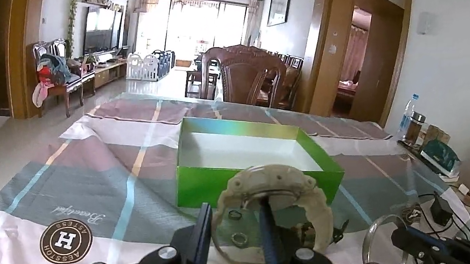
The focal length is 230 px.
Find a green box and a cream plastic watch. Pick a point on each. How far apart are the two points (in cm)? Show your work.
Green box: pixel (214, 148), depth ~ 51.3 cm
Cream plastic watch: pixel (285, 186), depth ~ 11.7 cm
Offset across the image ~ 7.4 cm
Depth offset = 51.3 - 11.7 = 39.6 cm
Total distance = sqrt(offset across the image**2 + depth offset**2) = sqrt(7.4**2 + 39.6**2) = 40.3 cm
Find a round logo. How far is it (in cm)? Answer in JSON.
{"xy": [65, 242], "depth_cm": 22.5}
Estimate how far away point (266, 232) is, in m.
0.10
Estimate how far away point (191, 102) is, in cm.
83.6
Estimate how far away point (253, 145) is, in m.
0.53
